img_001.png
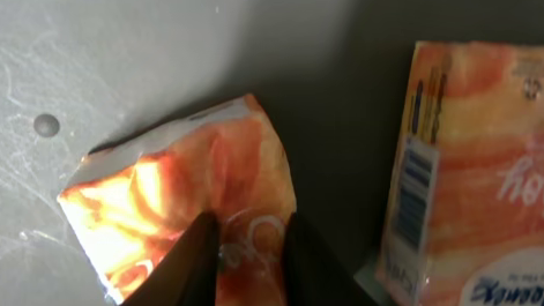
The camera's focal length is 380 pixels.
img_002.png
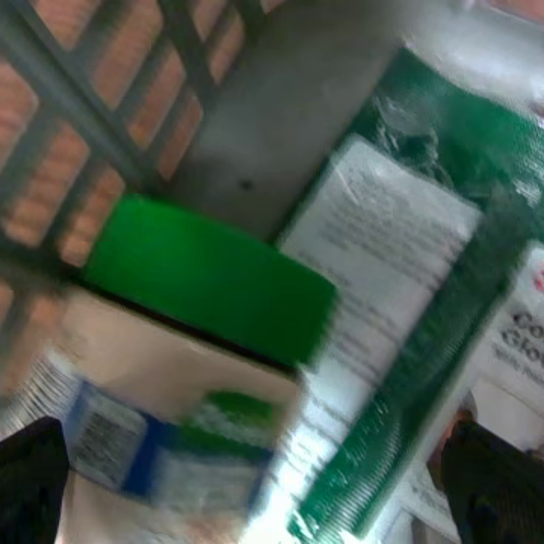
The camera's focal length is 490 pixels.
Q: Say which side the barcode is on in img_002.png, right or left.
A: left
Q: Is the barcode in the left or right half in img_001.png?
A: right
